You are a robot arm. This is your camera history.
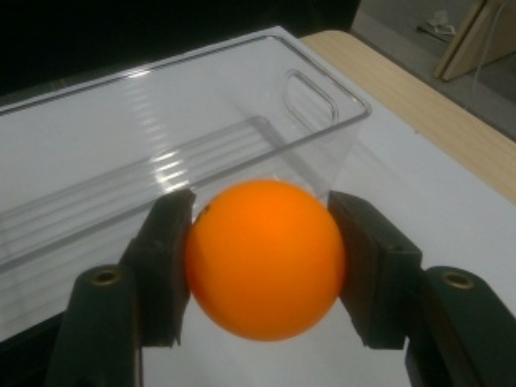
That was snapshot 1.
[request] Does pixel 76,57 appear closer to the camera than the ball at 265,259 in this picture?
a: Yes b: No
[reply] b
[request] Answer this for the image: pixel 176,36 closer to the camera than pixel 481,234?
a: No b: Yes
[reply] a
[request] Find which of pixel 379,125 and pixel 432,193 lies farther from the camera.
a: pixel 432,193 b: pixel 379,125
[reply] b
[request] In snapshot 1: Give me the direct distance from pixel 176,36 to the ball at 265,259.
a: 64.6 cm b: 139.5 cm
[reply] b
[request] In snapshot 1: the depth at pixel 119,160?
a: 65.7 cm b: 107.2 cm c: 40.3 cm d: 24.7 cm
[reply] d
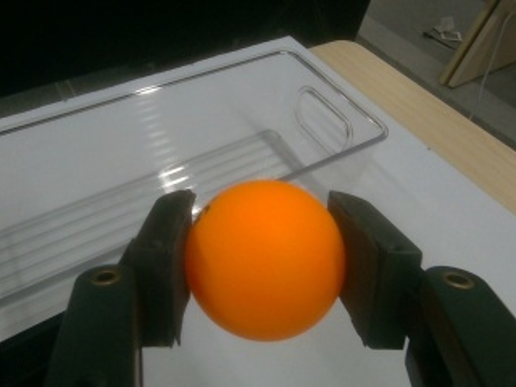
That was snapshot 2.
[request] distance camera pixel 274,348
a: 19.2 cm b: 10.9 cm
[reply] a
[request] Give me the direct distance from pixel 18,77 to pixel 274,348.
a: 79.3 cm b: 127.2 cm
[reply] b
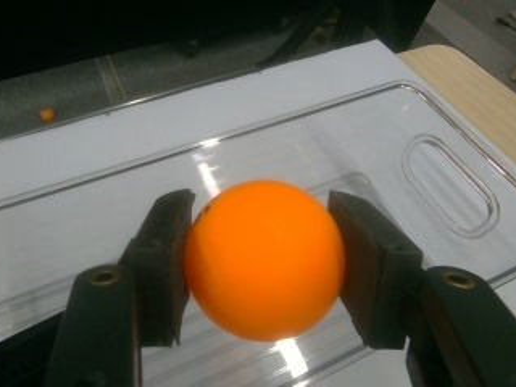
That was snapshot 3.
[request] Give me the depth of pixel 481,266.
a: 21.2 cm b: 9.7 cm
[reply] a
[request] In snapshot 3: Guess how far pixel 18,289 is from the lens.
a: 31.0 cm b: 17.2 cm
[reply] b
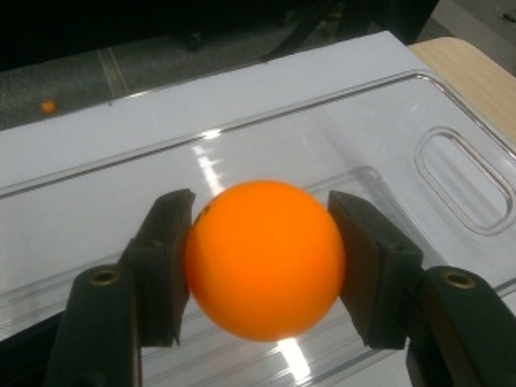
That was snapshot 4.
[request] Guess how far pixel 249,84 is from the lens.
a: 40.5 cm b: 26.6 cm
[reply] b
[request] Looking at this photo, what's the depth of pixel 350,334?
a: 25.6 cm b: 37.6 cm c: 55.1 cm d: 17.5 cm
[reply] d
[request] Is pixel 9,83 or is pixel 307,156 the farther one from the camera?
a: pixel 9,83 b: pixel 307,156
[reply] a
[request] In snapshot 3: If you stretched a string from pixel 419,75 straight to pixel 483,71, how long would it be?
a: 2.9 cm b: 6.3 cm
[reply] b
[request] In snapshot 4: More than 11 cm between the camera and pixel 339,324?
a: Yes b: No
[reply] a
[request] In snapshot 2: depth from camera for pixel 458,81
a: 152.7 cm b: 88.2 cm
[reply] a
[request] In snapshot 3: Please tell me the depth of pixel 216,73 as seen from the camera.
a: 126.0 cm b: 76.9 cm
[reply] a
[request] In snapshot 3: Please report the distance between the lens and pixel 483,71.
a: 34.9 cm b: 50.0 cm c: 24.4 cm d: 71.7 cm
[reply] a
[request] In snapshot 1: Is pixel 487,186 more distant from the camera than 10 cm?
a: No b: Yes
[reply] b
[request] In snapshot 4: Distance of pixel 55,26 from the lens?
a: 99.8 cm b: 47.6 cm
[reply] a
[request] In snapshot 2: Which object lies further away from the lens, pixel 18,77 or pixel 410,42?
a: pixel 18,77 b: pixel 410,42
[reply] b
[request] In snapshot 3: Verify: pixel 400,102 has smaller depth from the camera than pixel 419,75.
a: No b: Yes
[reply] b
